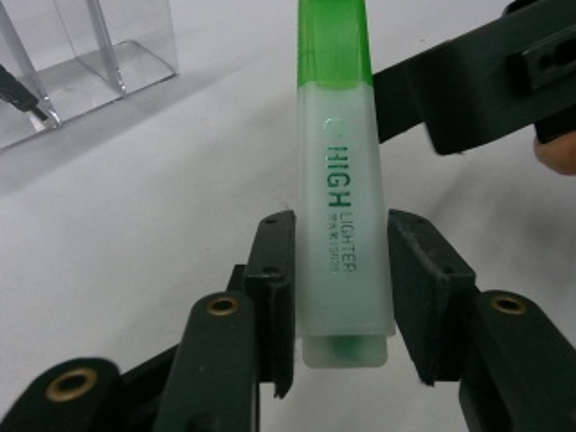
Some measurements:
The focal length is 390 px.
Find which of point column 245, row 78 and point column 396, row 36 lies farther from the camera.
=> point column 396, row 36
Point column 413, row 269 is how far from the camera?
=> 7.9cm
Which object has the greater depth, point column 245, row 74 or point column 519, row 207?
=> point column 245, row 74
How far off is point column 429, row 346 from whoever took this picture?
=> 7.4cm
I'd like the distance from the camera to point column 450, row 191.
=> 21.6cm
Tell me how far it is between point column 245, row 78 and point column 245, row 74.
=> 0.4cm
